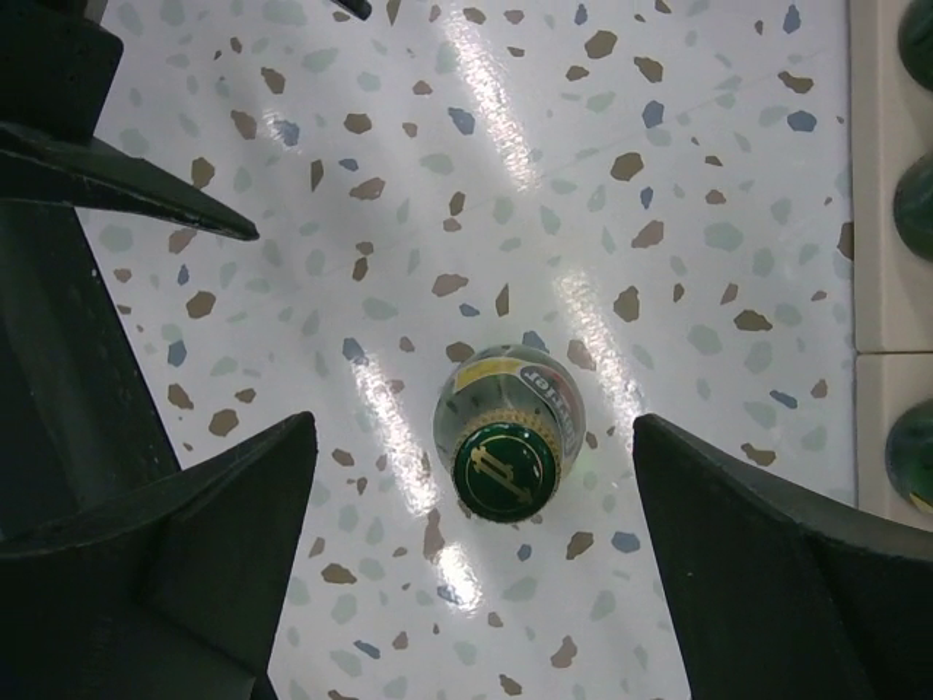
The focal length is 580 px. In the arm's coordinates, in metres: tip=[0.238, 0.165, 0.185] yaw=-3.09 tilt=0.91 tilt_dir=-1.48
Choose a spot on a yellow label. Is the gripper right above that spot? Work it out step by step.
Yellow label: at (497, 365)
Spot straight below the gripper: (472, 427)
Gap right in the image: about 0.005 m
Gap up in the image: about 0.018 m
Image right, in the arm's axes = (cos(yaw), sin(yaw)) = (cos(-3.09), sin(-3.09)) = (-0.999, -0.052)
Image up, in the arm's axes = (-sin(yaw), cos(yaw)) = (0.052, -0.999)
Move = gap right * image right + gap up * image up = 0.005 * (-0.999, -0.052) + 0.018 * (0.052, -0.999) = (-0.004, -0.018) m
Target = tip + move = (0.238, 0.165) + (-0.004, -0.018) = (0.234, 0.147) m
Length of the move = sqrt((-0.004)^2 + (-0.018)^2) = 0.018 m
Lined up (within 0.02 m)? 0.018 < 0.02, so yes
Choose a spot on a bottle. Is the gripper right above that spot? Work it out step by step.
Bottle: at (908, 451)
Spot straight below the gripper: (472, 427)
Gap right in the image: about 0.200 m
Gap up in the image: about -0.021 m
Image right, in the arm's axes = (cos(yaw), sin(yaw)) = (cos(-3.09), sin(-3.09)) = (-0.999, -0.052)
Image up, in the arm's axes = (-sin(yaw), cos(yaw)) = (0.052, -0.999)
Move = gap right * image right + gap up * image up = 0.200 * (-0.999, -0.052) + (-0.021) * (0.052, -0.999) = (-0.201, 0.011) m
Target = tip + move = (0.238, 0.165) + (-0.201, 0.011) = (0.037, 0.176) m
Length of the move = sqrt((-0.201)^2 + 0.011^2) = 0.201 m
Lined up (within 0.02 m)? 0.201 >= 0.02, so no
